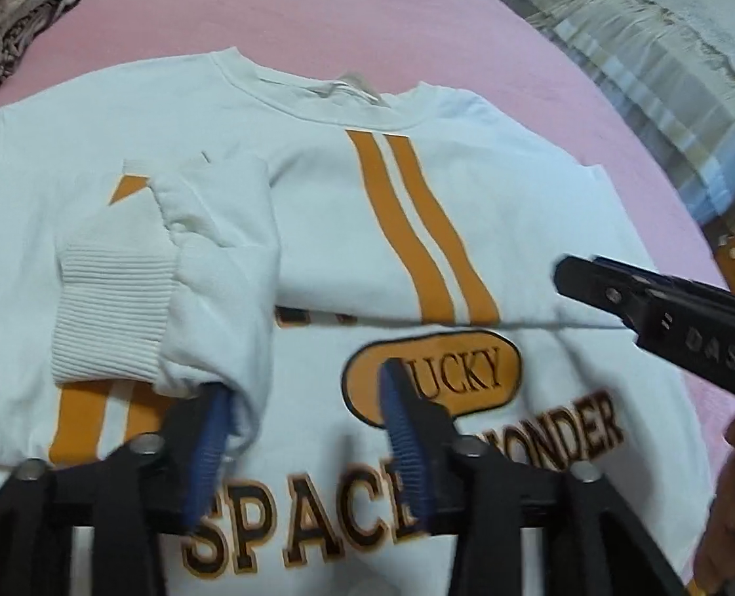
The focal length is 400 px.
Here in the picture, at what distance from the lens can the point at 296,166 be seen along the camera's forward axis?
0.706 ft

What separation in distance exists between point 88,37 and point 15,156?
19.1 centimetres

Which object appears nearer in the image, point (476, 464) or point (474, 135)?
point (476, 464)

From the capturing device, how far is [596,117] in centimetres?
51.3

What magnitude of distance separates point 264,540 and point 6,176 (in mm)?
216

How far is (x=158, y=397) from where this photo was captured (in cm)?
12.9

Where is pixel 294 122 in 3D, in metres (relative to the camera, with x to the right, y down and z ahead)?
(-0.044, -0.112, 0.237)

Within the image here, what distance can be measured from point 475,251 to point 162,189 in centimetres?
17.2

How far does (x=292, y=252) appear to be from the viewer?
177 mm

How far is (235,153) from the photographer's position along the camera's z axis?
20.3 cm

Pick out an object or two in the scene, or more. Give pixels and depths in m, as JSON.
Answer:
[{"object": "white sweatshirt", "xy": [469, 190], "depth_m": 0.265}]

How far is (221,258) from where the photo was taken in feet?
0.40

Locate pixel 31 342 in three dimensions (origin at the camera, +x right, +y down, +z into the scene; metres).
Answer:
(-0.131, 0.021, 0.118)

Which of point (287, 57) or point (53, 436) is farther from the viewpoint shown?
point (287, 57)

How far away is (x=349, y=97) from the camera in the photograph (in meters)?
0.27

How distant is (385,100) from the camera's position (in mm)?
294

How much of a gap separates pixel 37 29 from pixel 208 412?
409 mm

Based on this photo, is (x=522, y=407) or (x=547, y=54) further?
(x=547, y=54)
